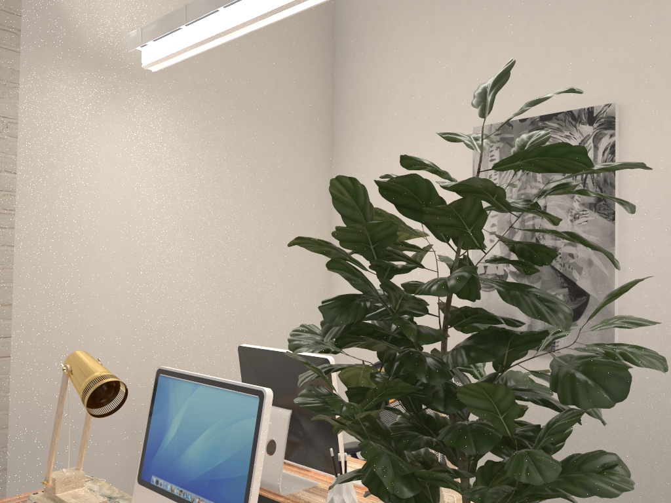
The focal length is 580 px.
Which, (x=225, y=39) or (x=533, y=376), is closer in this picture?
(x=225, y=39)

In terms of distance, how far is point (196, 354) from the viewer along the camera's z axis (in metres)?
3.11

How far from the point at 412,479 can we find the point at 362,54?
3512mm

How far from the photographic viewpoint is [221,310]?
3.24 m

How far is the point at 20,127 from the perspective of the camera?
2.46m

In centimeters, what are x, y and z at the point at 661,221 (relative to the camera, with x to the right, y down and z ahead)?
(146, -18, 259)

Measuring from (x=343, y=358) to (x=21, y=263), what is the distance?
203 cm

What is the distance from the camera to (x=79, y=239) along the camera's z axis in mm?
2644

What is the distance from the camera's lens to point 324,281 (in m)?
3.87

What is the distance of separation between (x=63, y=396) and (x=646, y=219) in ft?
8.12

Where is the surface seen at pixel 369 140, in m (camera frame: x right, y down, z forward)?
(0.22, -0.77, 3.72)

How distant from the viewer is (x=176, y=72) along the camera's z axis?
3030mm

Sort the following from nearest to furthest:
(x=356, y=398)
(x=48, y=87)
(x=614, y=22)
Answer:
(x=356, y=398), (x=48, y=87), (x=614, y=22)

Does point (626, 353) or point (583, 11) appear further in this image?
point (583, 11)

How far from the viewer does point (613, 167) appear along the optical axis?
72 centimetres

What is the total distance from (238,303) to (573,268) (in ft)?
5.88

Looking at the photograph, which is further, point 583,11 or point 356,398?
point 583,11

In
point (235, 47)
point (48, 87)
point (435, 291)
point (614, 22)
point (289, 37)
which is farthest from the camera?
point (289, 37)

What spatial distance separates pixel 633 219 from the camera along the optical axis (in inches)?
105

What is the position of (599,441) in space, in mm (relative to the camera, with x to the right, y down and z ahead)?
(1243, 855, 2739)

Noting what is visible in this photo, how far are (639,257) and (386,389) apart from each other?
7.74 feet

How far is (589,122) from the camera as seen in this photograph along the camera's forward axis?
109 inches

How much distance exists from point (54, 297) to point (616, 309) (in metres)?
2.54
